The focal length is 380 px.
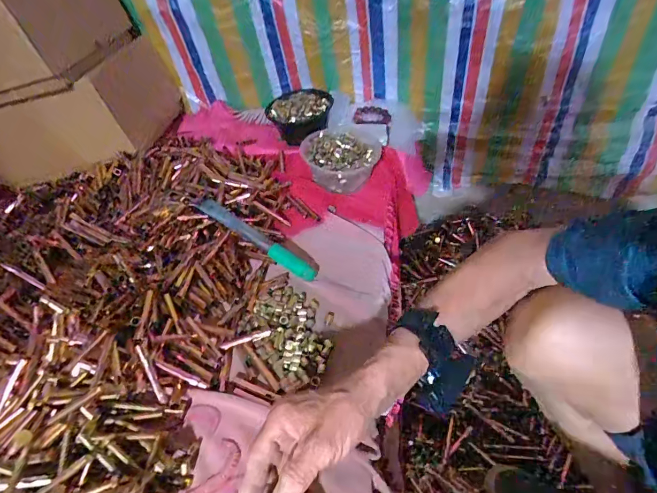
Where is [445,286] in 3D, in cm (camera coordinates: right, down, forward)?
(30.3, 10.5, 99.1)

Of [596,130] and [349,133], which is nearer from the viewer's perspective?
[349,133]

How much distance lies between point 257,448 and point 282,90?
2.897ft

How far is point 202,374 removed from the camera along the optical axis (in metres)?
0.514

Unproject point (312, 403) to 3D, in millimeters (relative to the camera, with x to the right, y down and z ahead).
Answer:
(-15, 141, 345)

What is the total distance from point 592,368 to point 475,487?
43.0 cm

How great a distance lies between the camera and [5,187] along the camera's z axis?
0.887 metres

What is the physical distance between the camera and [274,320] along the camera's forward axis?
0.564m

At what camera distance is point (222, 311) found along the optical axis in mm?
603

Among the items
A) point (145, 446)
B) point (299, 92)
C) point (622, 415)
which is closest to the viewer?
point (622, 415)

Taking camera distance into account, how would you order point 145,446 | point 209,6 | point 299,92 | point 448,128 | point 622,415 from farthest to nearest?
point 448,128 → point 299,92 → point 209,6 → point 145,446 → point 622,415

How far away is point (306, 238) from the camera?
0.699 m

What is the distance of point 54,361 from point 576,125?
1248 mm

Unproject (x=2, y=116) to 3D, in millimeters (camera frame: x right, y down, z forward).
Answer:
(-692, -277, 811)

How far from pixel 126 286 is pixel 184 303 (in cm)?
8.9

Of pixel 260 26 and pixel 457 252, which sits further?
pixel 457 252

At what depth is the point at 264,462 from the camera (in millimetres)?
335

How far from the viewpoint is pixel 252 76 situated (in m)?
0.988

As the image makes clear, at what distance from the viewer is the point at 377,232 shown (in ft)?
2.300

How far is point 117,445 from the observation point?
441 millimetres

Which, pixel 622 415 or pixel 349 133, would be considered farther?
pixel 349 133

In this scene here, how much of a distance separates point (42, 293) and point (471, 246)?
1.035 metres

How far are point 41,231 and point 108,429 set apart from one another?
0.433m
